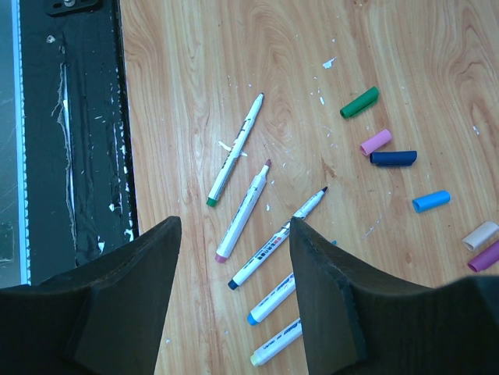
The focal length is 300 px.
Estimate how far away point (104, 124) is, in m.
0.341
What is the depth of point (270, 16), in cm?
33.9
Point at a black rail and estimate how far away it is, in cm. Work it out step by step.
Position in the image: (71, 141)
Opposite edges: (24, 141), (130, 136)
Size in pixels = √((130 - 24)² + (141 - 136)²) = 106 px
True size ≈ 12.5 cm
Distance from the camera = focal length · true size / size in pixels = 300 · 12.5 / 106 = 35.4 cm
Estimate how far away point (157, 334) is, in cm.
11.2
